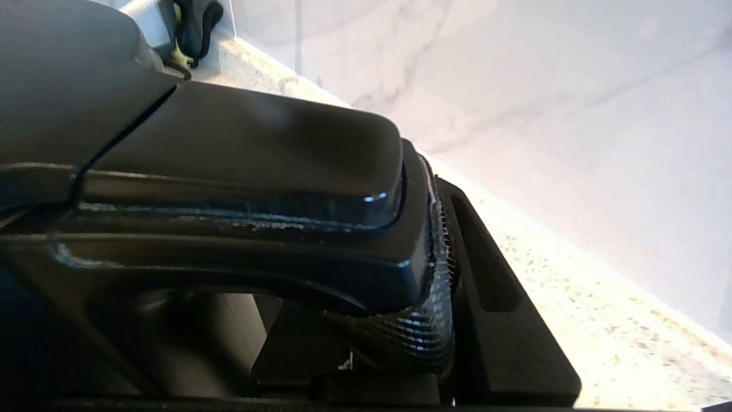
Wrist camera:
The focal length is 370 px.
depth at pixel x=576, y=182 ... 21.9 centimeters
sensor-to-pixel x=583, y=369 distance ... 25.4 centimeters
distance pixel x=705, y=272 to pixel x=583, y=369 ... 10.1 centimeters
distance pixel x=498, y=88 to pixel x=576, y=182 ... 7.2 centimeters
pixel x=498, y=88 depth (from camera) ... 21.9 centimeters
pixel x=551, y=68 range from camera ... 19.4 centimeters
